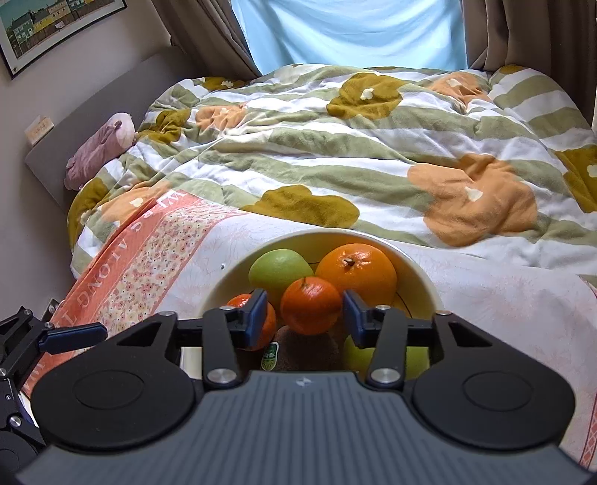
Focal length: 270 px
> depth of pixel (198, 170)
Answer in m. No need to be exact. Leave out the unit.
0.88
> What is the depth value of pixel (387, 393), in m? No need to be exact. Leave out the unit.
0.05
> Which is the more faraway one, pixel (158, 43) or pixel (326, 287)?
pixel (158, 43)
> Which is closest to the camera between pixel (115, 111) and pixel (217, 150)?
pixel (217, 150)
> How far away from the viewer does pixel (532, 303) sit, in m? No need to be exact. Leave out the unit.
0.17
